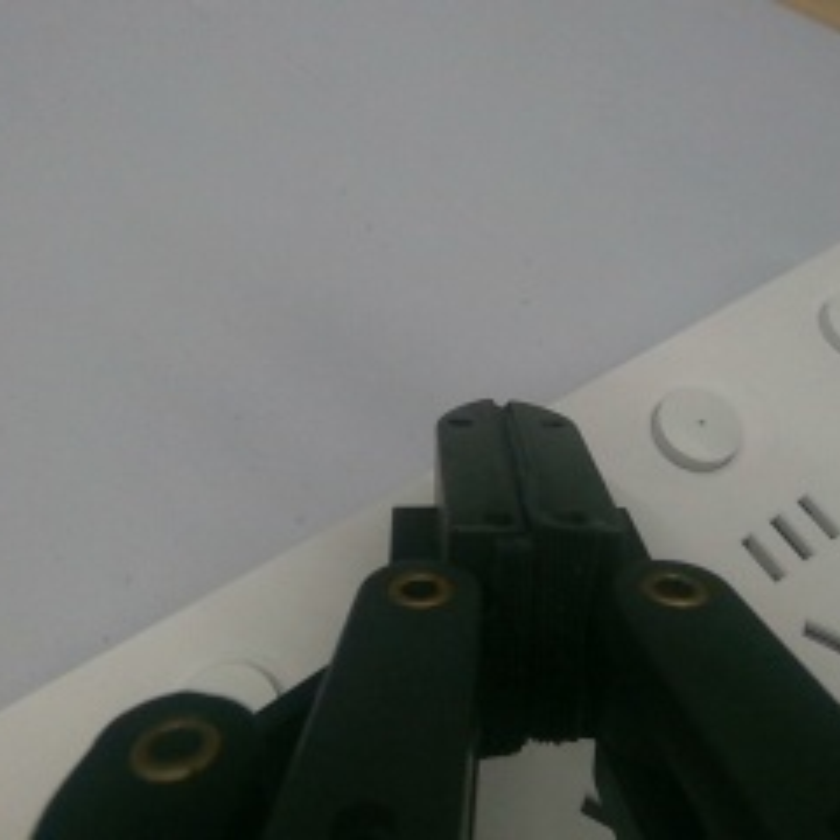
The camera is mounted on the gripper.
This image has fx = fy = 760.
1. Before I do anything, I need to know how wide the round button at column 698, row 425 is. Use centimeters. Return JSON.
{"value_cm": 1.5}
